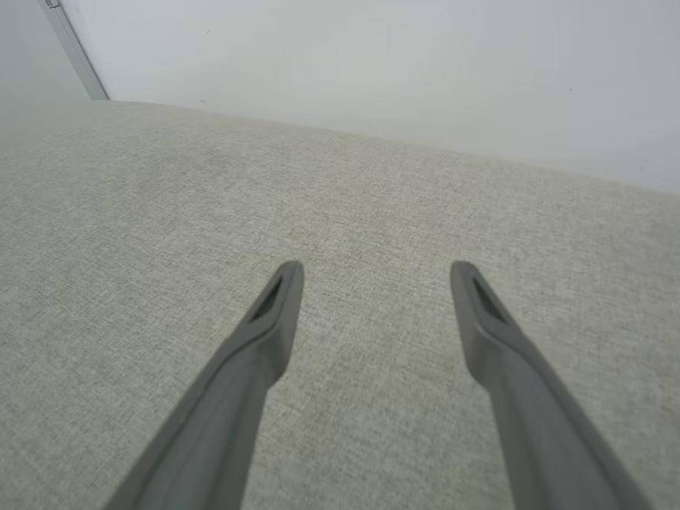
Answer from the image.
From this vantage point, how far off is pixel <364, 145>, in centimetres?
roughly 30.5 centimeters
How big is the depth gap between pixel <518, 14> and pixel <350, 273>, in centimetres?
roughly 14.3 centimeters
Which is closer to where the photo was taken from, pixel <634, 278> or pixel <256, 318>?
pixel <256, 318>
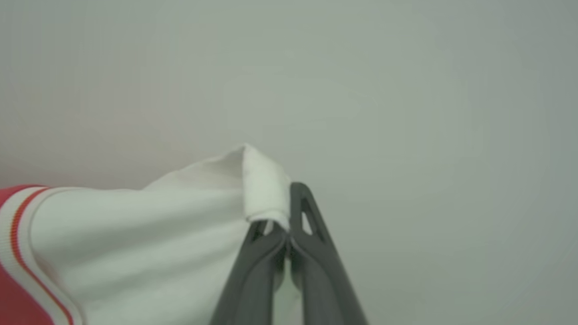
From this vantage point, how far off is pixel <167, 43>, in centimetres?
roughly 22.3 centimeters
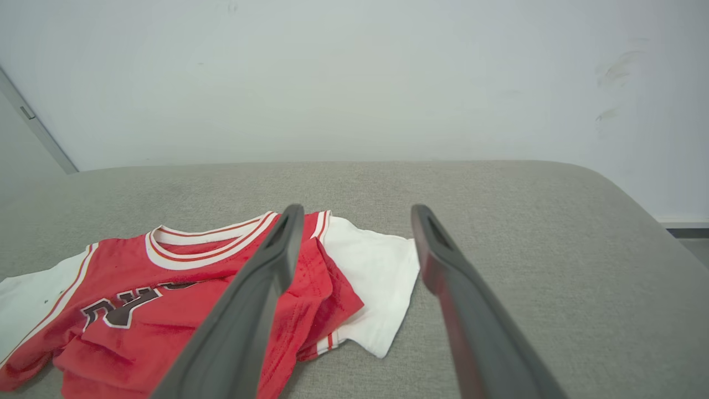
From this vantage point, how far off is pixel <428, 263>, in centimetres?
roughly 8.5 centimeters
